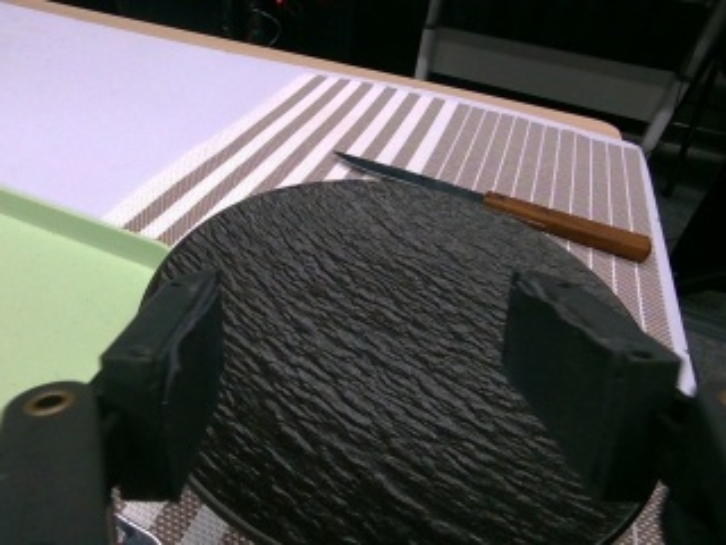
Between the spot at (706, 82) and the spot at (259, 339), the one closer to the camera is the spot at (259, 339).
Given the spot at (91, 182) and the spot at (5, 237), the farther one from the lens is the spot at (91, 182).
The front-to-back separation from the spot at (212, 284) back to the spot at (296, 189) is 7.1 inches.
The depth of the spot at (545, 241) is 10.3 inches.
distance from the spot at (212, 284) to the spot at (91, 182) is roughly 10.0 inches
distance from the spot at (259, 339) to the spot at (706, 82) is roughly 69.1 inches
